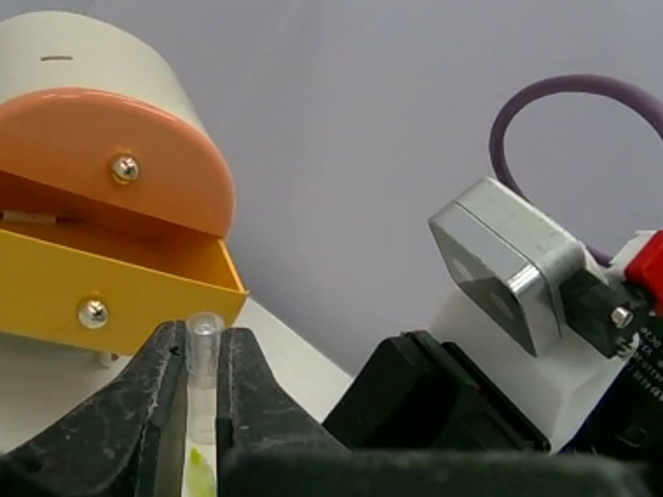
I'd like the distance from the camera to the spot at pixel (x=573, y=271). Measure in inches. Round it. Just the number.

8

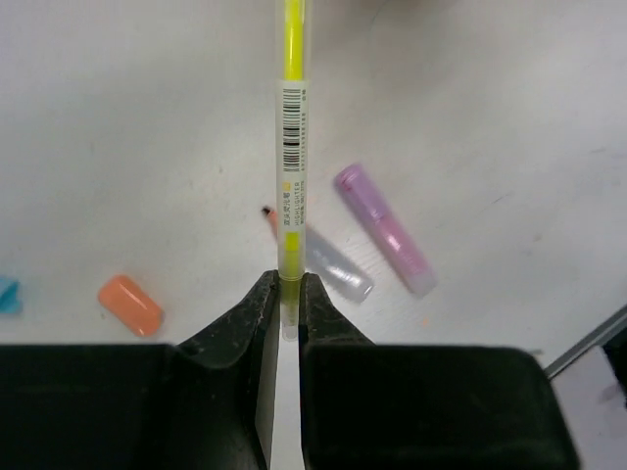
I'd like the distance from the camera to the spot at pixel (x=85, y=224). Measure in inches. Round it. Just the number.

10

